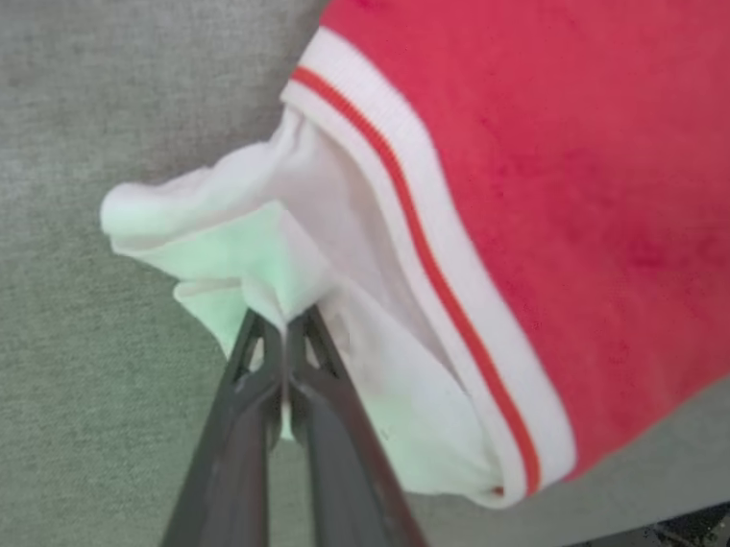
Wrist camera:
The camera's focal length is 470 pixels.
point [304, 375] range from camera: 8.3 cm
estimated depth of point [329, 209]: 11.9 cm
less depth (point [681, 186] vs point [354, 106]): point [354, 106]
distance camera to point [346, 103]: 11.3 cm
